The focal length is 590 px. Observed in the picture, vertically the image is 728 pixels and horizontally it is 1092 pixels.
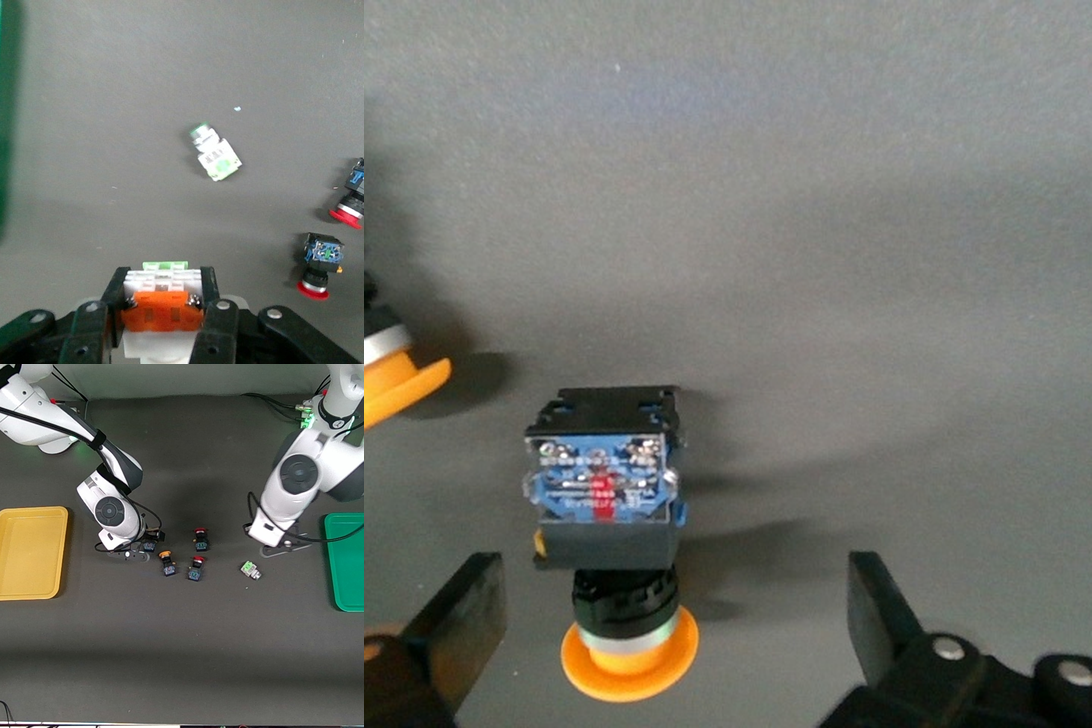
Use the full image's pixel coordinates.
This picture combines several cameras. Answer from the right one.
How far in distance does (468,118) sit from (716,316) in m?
0.077

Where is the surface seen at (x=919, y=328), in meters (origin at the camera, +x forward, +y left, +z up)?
(0.156, -0.050, 0.009)

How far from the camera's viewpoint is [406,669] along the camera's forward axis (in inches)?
3.83

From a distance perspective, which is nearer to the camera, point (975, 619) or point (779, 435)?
point (779, 435)

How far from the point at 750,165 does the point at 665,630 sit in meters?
0.123

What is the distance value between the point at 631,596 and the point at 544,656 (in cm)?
7.1

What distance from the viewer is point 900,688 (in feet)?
0.295

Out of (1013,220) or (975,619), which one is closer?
(1013,220)

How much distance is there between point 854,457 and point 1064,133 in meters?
0.096

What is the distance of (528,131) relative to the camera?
0.453ft

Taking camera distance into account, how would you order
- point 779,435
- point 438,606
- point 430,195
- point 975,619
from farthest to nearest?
point 975,619 > point 779,435 > point 430,195 > point 438,606

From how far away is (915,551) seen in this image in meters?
0.181

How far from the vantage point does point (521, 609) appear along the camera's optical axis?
19.0 cm

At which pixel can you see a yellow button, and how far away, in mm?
[606,524], 143 mm

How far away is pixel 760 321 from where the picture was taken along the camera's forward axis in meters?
0.155

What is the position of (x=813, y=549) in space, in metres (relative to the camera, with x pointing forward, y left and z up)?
(0.181, -0.026, -0.057)

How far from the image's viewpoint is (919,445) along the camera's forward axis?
0.168 metres

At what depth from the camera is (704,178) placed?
0.142m
